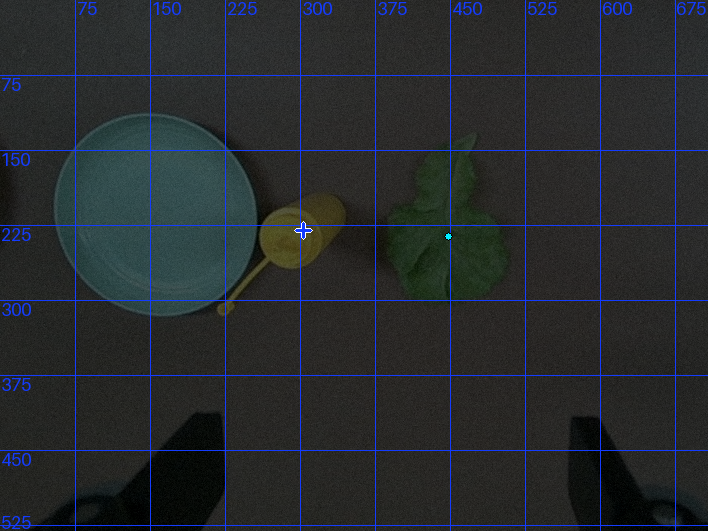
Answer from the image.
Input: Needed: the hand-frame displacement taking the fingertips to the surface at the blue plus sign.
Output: 8.8 centimetres left / 1.7 centimetres up / 27.7 centimetres forward
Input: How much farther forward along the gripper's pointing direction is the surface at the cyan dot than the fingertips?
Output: 41.1 centimetres
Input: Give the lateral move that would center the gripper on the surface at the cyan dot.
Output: 2.2 centimetres right
